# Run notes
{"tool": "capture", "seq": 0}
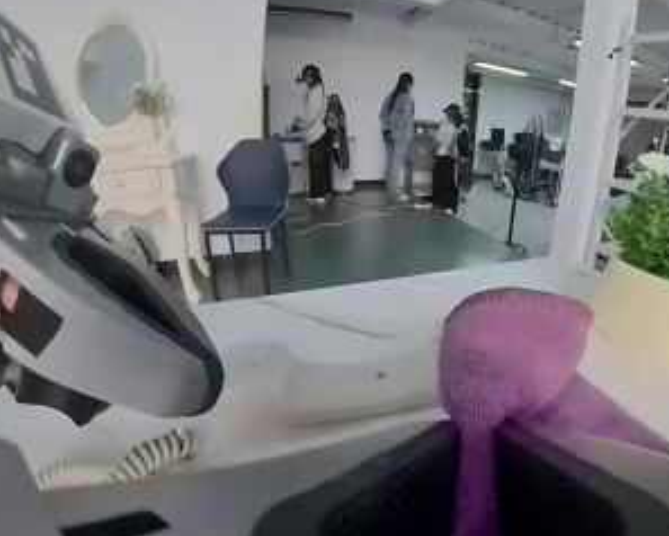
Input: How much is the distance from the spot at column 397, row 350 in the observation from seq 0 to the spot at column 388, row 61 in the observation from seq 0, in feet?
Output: about 16.4 feet
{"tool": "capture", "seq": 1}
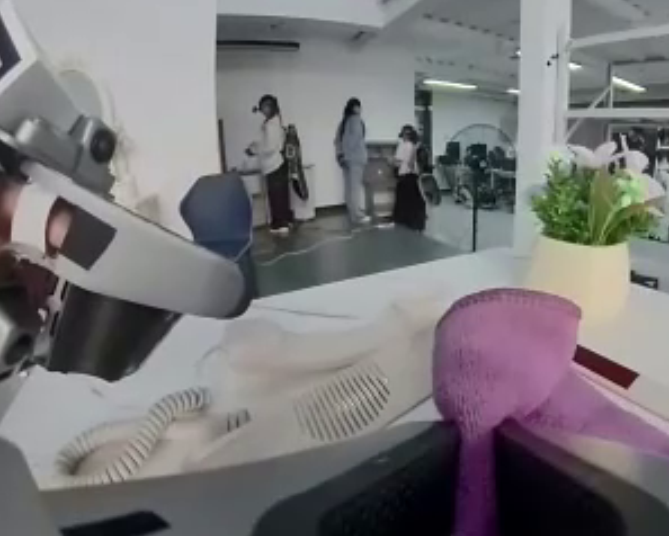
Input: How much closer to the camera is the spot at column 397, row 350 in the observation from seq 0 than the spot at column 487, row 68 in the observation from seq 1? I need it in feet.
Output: 13.5 feet
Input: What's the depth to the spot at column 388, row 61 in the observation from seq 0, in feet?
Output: about 14.2 feet
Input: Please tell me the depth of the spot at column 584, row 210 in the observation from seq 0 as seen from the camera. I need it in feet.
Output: about 5.2 feet
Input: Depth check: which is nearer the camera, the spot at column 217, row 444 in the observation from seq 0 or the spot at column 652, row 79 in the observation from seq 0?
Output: the spot at column 217, row 444 in the observation from seq 0
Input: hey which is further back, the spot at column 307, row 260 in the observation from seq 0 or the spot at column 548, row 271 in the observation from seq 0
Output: the spot at column 307, row 260 in the observation from seq 0
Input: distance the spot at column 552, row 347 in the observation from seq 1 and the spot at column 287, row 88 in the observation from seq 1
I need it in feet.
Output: about 16.6 feet
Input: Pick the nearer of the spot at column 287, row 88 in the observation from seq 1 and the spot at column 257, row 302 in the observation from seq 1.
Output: the spot at column 257, row 302 in the observation from seq 1
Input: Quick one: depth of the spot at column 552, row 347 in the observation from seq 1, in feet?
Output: about 0.3 feet
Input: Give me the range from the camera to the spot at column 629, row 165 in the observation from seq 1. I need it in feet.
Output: about 0.7 feet
